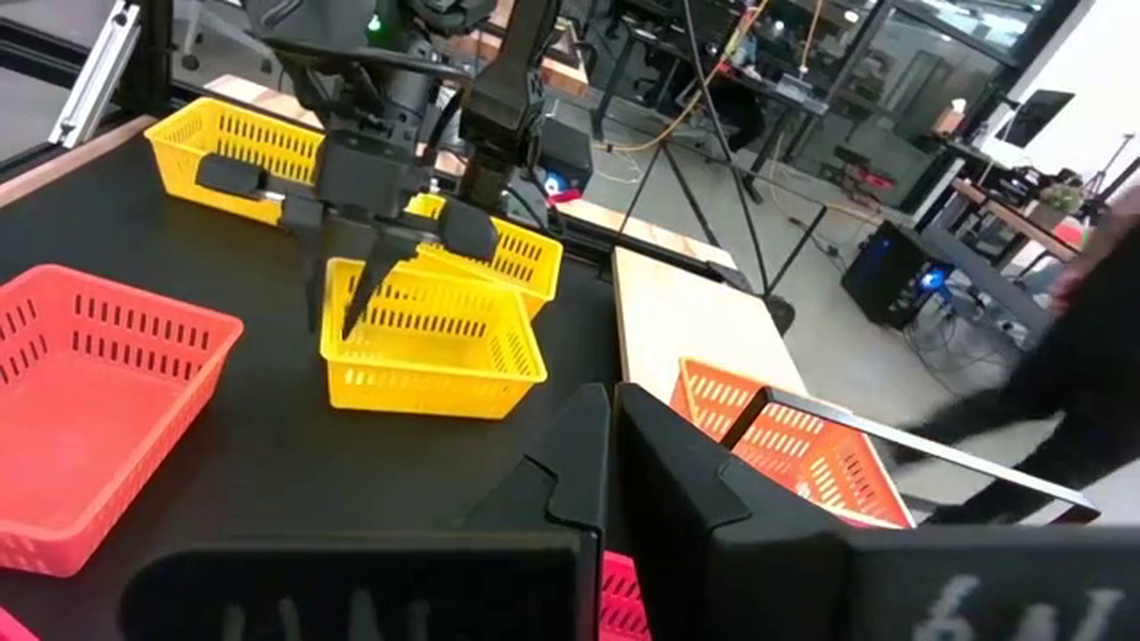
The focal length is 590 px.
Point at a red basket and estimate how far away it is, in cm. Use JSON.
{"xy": [113, 349], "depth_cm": 34.4}
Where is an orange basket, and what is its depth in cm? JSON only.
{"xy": [809, 453], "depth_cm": 44.2}
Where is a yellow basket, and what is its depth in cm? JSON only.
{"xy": [437, 317], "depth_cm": 48.0}
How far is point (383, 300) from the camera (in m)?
0.456
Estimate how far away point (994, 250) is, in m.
3.264
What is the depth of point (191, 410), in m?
0.325
